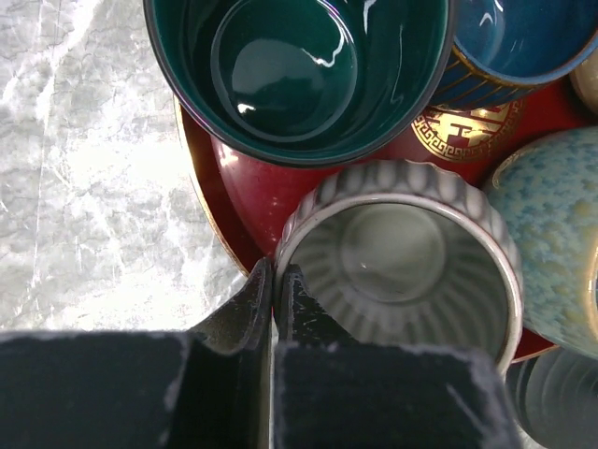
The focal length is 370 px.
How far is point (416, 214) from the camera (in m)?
0.166
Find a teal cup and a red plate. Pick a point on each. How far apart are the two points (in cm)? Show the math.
Teal cup: at (306, 83), depth ≈ 18.1 cm
Red plate: at (248, 195), depth ≈ 19.2 cm
Difference across the image ≈ 6.2 cm
Depth difference = 19.2 − 18.1 = 1.1 cm
Total distance = √(difference across the image² + depth difference²) = √(6.2² + 1.1²) = 6.3 cm
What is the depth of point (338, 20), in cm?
16.9
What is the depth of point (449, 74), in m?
0.140
